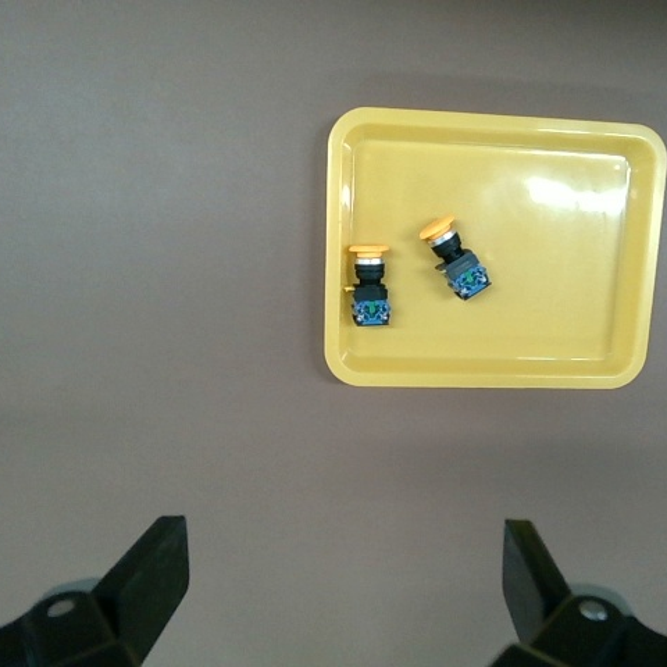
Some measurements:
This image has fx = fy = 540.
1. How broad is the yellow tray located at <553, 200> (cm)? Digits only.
33.5
